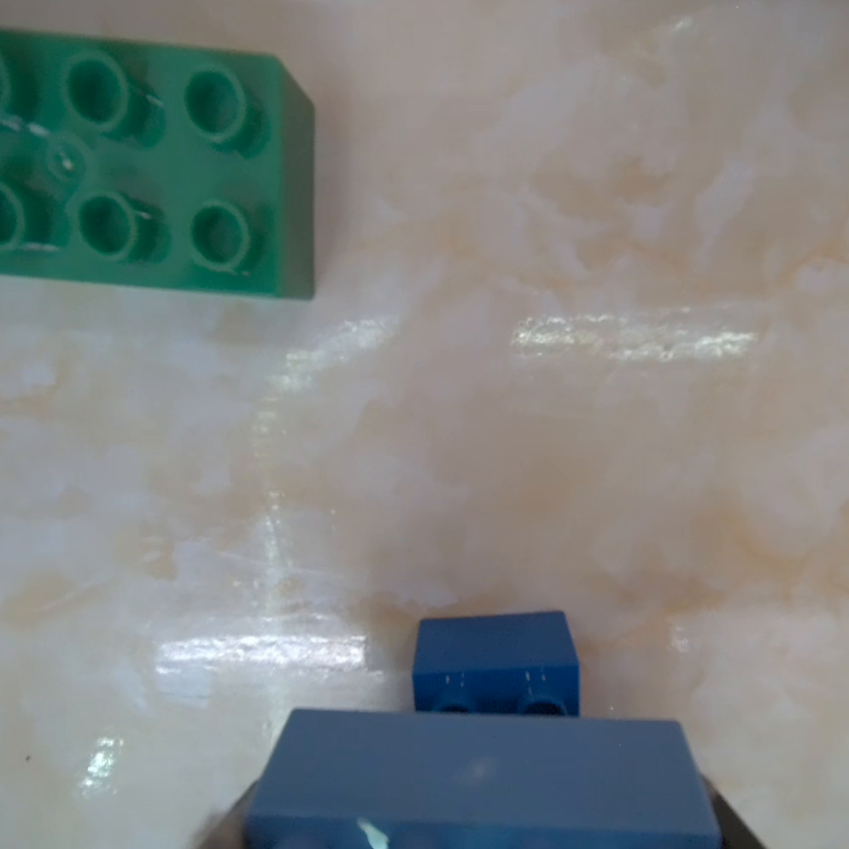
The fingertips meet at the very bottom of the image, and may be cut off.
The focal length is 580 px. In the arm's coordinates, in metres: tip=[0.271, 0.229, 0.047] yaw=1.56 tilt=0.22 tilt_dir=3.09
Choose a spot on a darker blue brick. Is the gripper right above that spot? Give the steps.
Darker blue brick: at (494, 661)
Spot straight below the gripper: (472, 819)
Offset right in the image ≈ 0.004 m
Offset up in the image ≈ 0.018 m
Image right, in the arm's axes = (cos(yaw), sin(yaw)) = (cos(1.56), sin(1.56)) = (0.011, 1.000)
Image up, in the arm's axes = (-sin(yaw), cos(yaw)) = (-1.000, 0.011)
Move = offset right × image right + offset up × image up = 0.004 × (0.011, 1.000) + 0.018 × (-1.000, 0.011) = (-0.018, 0.004) m
Goal = tip + move = (0.271, 0.229) + (-0.018, 0.004) = (0.253, 0.233) m
Distance to move = √((-0.018)² + 0.004²) = 0.018 m
Lined up (within 0.02 m)? 0.018 < 0.02, so yes
